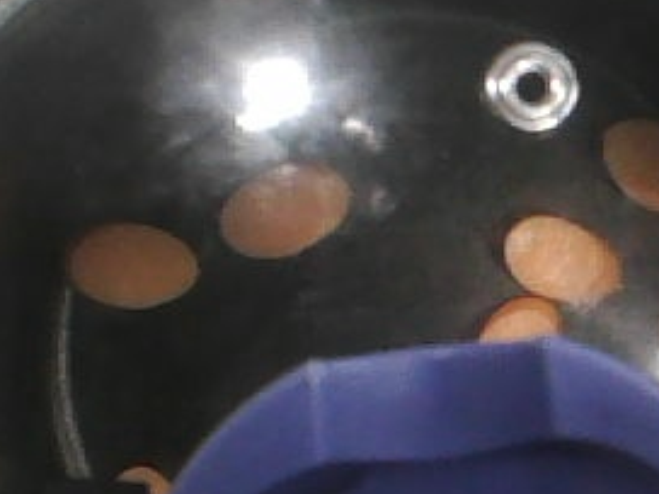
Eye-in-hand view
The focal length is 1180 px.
Question: Tell me the distance from the viewpoint to the point at x=623, y=110.
A) 9 in B) 15 in
Answer: A)

Question: I want to know how far the point at x=432, y=395 is from the point at x=517, y=134.
A) 6 in B) 4 in C) 9 in D) 15 in
Answer: A)

Question: How far does the camera sit from the point at x=141, y=35?
A) 7 in B) 2 in C) 4 in D) 13 in
Answer: A)

Question: Looking at this photo, what's the depth of the point at x=141, y=429?
A) 3 in B) 5 in C) 9 in D) 1 in
Answer: C)

